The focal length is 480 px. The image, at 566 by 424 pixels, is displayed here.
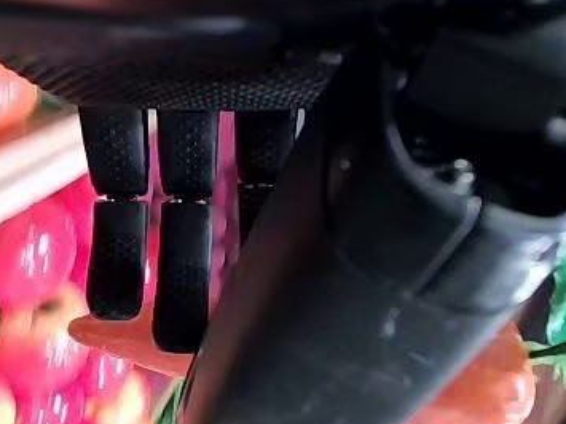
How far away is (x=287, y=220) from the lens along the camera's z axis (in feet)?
0.202

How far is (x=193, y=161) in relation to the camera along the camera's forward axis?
5.02 inches

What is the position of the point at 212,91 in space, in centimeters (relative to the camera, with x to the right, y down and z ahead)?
(-1.1, -1.9, 7.6)

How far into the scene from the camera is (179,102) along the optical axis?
85 mm

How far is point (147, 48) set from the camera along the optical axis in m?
0.056

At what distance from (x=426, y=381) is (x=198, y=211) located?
0.283 feet

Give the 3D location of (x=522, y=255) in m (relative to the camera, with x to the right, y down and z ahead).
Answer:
(0.025, 0.005, 0.054)

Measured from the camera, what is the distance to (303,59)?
0.200 ft

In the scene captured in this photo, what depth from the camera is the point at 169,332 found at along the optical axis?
5.30 inches

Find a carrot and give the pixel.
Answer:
(466, 394)

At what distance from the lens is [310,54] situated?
0.060m

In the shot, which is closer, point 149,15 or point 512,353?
point 149,15

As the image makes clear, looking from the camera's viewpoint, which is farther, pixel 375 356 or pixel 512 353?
pixel 512 353

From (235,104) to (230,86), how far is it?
10 millimetres

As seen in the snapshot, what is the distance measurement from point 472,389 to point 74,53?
0.392 feet

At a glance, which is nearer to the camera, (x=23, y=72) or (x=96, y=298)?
(x=23, y=72)

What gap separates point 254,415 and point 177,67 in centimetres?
5.3

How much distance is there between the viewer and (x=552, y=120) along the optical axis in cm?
5.5
